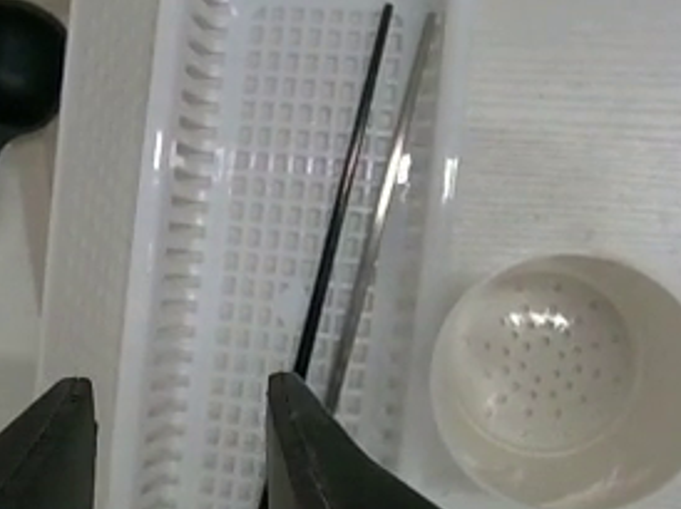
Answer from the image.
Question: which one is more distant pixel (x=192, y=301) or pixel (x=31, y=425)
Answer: Pixel (x=192, y=301)

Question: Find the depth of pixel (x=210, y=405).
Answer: Around 371 millimeters

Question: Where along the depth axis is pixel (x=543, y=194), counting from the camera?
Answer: Around 365 millimeters

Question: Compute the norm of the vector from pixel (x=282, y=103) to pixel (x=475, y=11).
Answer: Around 78 millimeters

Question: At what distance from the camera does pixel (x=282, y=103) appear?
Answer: Around 372 millimeters

